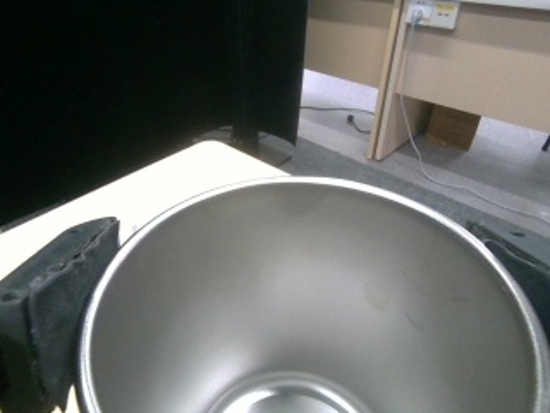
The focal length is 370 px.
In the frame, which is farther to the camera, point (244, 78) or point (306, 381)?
point (244, 78)

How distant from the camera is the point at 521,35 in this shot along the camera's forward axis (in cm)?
126.5

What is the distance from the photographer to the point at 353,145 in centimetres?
189.7

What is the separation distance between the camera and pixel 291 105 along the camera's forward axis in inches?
52.87

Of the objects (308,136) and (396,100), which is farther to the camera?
(308,136)

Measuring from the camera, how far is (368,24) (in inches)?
60.09

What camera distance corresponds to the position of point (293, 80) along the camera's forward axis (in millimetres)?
1284

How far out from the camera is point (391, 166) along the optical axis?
1.747 m

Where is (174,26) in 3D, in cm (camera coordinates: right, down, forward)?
(-27.5, -49.1, 100.0)

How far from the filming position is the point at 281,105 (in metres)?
1.367

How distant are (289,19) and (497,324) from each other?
4.133ft

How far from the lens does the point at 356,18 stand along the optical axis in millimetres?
1547

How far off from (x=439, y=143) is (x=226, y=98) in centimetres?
118.4

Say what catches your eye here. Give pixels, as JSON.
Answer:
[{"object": "steel bowl", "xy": [318, 291]}]

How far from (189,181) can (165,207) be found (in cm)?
5.7

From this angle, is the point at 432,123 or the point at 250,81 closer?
the point at 250,81

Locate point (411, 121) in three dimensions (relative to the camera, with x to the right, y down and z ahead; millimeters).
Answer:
(640, -401, 1800)

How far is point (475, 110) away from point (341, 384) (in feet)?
5.228
